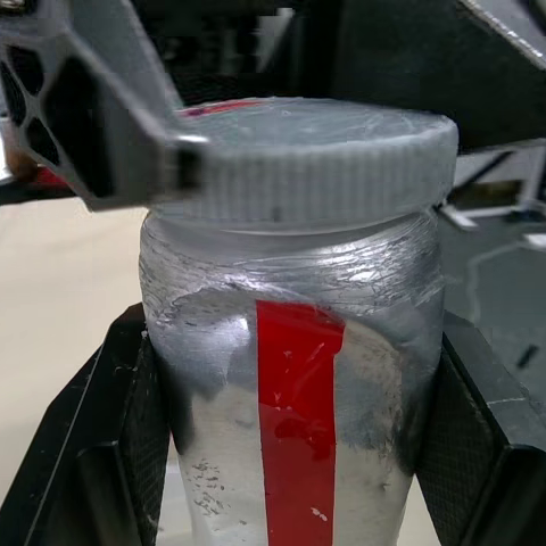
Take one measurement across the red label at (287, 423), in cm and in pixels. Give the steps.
Actual size ≈ 1.1 cm
Edges: (259, 423), (334, 423)
Apparent size = 334 - 259 = 75 px
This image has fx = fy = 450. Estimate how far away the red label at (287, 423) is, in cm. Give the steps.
Depth = focal length × actual size / apparent size = 450 × 1.1 / 75 = 6.6 cm
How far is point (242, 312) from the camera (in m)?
0.060
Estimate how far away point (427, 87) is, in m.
0.067
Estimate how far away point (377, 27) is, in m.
0.071
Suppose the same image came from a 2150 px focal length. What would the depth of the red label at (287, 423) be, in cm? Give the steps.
Depth = focal length × actual size / apparent size = 2150 × 1.1 / 75 = 31.5 cm
